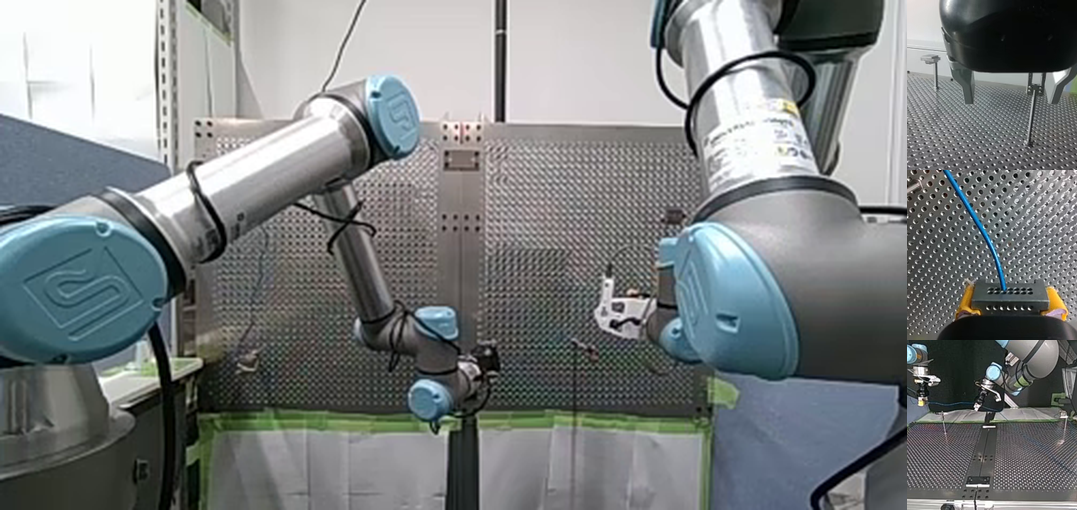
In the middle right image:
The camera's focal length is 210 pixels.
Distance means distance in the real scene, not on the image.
Euclidean distance pixel 1010,228 to pixel 1019,272	3.9 inches.
pixel 952,208 to pixel 1026,256 straight line	6.5 inches.
camera depth of pixel 1010,228	15.4 inches.
pixel 952,208 depth (from camera)	14.8 inches.
more distant: pixel 1043,195 or pixel 1026,256	Pixel 1026,256.
nearer of pixel 931,256 and pixel 1071,202	Pixel 1071,202.
